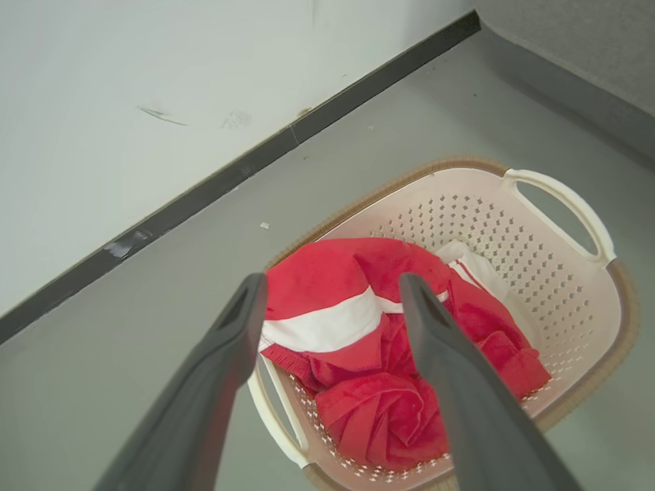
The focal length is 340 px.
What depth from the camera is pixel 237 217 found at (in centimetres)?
55.2

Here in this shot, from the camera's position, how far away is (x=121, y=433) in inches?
16.90

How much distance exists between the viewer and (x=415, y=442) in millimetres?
275

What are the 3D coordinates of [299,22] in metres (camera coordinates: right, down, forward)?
(-0.038, -0.304, 0.439)

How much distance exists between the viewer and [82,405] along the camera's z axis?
46.3 cm

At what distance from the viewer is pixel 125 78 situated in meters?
0.389

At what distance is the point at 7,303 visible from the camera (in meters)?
0.520

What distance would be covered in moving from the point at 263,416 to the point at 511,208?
280mm

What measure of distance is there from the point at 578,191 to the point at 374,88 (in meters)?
0.364

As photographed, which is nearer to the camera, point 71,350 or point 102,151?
point 102,151

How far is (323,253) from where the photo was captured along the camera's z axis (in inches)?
10.51

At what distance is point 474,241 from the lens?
38.3cm

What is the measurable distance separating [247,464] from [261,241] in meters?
0.289

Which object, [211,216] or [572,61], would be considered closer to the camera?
[572,61]

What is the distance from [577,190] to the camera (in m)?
0.423

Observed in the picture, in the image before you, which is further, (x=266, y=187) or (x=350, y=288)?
(x=266, y=187)

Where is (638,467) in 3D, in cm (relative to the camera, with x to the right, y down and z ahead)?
(29.6, 21.3, 29.2)

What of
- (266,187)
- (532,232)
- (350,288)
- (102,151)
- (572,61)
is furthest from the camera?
(266,187)

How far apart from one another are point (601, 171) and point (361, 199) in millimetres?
359

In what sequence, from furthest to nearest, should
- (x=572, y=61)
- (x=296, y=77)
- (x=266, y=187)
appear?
(x=266, y=187) > (x=296, y=77) > (x=572, y=61)

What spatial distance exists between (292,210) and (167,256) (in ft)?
0.720

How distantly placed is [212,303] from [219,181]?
205mm

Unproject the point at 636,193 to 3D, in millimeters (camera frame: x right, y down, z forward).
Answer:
(401, -67, 402)
